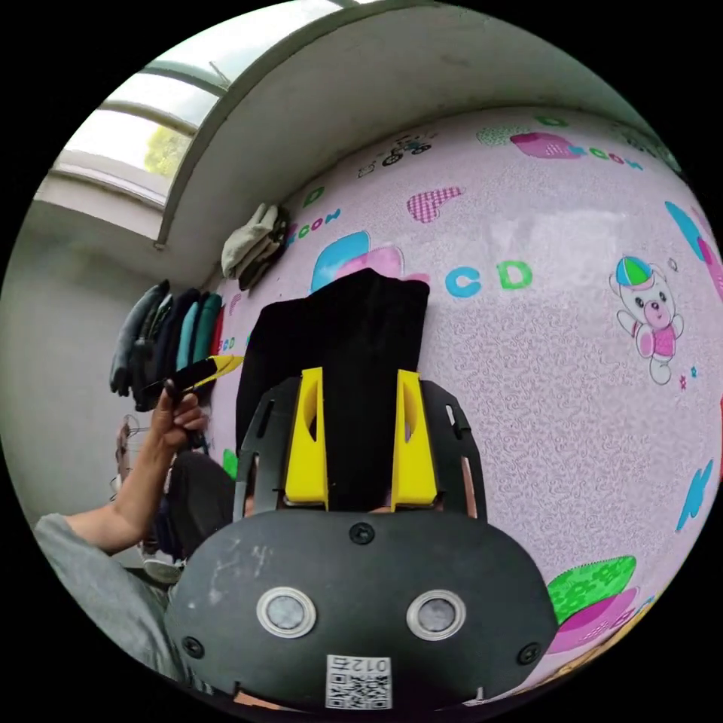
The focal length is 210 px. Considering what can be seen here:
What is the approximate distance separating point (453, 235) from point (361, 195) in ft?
0.92

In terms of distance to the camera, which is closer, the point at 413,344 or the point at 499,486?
the point at 499,486

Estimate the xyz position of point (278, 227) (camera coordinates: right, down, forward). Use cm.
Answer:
(-24.8, -40.8, 51.4)

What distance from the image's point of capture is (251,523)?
42 mm

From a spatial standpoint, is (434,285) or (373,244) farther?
(373,244)

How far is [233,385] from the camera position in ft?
1.71

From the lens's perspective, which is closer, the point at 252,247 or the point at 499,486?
the point at 499,486

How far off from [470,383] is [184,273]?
1.74 m

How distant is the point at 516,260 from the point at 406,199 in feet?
0.76

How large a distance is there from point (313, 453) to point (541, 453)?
201 mm

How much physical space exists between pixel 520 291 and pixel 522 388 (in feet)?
0.34

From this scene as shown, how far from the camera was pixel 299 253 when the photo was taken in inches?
18.19

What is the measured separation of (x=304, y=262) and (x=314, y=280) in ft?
0.28

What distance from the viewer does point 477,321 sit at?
0.672 ft

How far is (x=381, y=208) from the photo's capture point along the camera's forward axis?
33.1 cm

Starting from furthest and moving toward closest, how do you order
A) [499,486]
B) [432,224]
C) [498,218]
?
[432,224]
[498,218]
[499,486]

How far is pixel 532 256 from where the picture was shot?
175 mm

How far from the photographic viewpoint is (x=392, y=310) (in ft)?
0.76

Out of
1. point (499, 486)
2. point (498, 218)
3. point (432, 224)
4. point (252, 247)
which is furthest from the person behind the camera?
point (252, 247)

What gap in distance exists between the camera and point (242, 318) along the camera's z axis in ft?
1.90

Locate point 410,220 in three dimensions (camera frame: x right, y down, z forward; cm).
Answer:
(7.6, -23.5, 28.6)

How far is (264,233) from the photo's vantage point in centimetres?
45.6

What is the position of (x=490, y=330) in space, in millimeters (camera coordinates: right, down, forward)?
(134, -37, 195)
